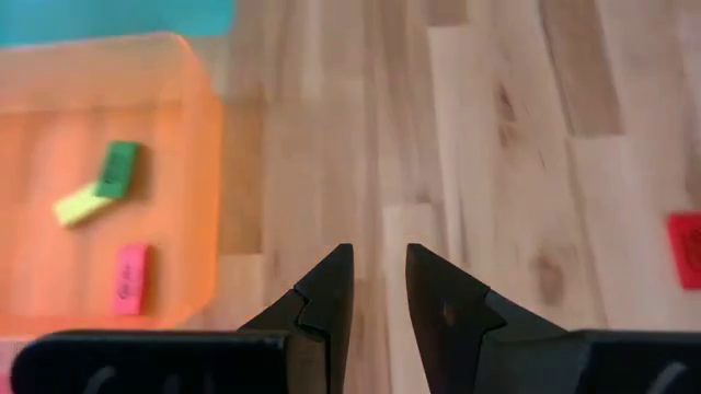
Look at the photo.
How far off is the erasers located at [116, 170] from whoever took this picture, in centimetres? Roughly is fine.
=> The camera is 27 cm from the erasers located at [116, 170].
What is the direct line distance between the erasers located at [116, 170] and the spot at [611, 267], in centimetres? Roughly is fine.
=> Around 36 cm, point to point.
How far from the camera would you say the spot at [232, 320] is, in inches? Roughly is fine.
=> It's 10 in away.
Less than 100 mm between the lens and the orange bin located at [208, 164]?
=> No.
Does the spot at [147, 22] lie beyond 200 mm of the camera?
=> Yes.
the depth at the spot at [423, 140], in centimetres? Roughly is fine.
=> 26 cm or so.
